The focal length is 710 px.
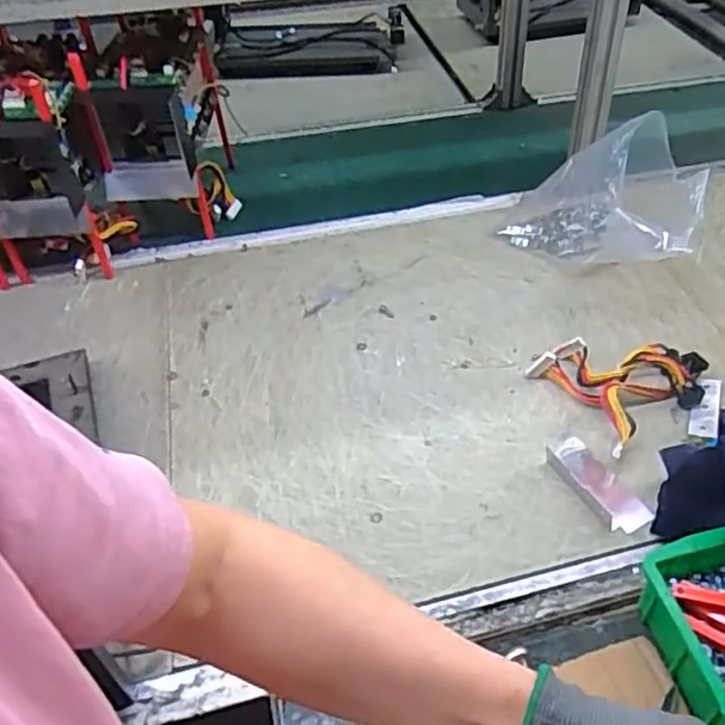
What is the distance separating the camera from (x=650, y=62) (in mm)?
1511

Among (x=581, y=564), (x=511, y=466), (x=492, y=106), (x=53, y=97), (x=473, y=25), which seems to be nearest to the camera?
(x=581, y=564)

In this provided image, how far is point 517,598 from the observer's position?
67.4 centimetres

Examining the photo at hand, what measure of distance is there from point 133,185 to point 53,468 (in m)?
0.789

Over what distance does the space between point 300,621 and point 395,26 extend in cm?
144.2

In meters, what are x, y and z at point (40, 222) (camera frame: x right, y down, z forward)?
(-0.420, -0.188, 0.966)

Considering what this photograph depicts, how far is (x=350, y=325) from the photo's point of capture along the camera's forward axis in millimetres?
958

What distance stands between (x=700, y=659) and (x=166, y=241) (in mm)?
885

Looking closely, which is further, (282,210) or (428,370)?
(282,210)

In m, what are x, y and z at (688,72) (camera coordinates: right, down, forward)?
(0.715, -0.637, 1.462)

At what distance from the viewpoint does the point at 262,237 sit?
42.78 inches

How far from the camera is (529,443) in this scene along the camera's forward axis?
0.794 meters

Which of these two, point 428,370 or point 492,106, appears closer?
point 428,370

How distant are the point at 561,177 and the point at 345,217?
340 millimetres

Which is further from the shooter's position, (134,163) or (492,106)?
(492,106)

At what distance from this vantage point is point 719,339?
897mm

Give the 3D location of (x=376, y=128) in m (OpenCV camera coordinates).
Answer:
(0.031, -0.453, 1.343)

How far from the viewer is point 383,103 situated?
4.599ft

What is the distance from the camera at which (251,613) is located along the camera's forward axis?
38.7 centimetres

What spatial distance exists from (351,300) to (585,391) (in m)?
0.344

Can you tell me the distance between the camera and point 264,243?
1.075m

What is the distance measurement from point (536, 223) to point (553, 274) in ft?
0.337

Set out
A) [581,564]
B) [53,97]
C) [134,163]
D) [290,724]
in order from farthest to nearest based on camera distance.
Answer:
[134,163] → [53,97] → [581,564] → [290,724]
